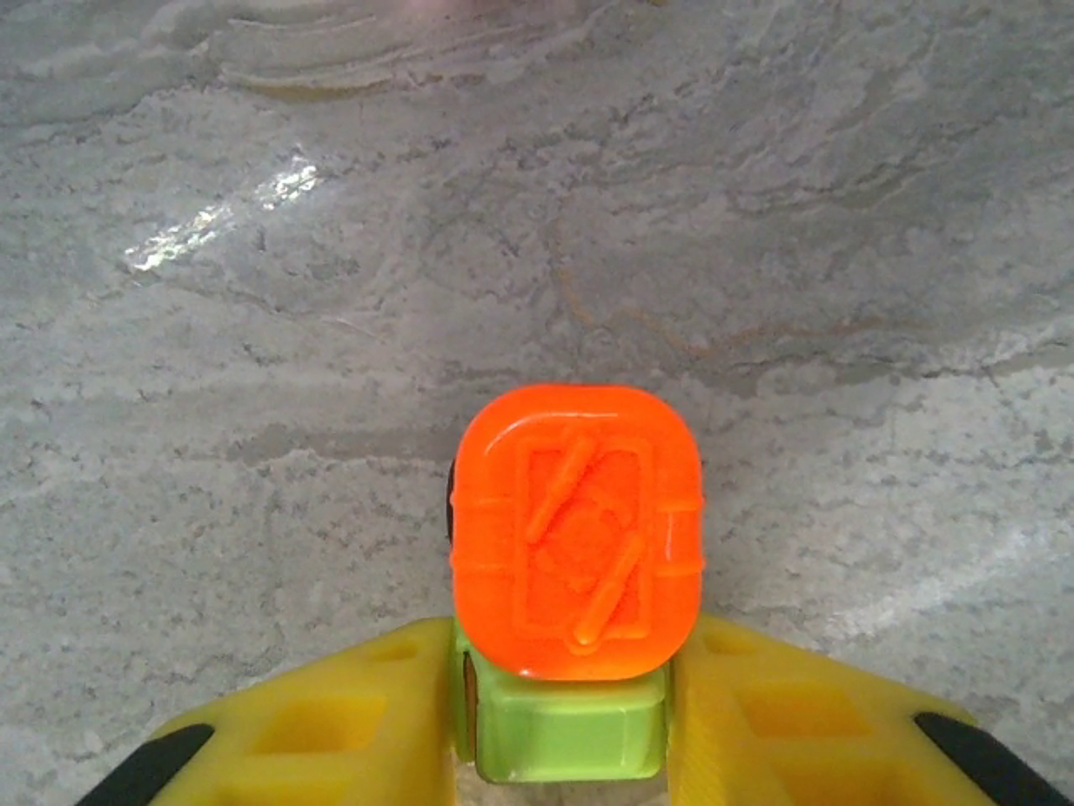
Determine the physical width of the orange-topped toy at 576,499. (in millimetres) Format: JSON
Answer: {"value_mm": 25}
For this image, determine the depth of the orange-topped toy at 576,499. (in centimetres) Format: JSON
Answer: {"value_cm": 6.4}
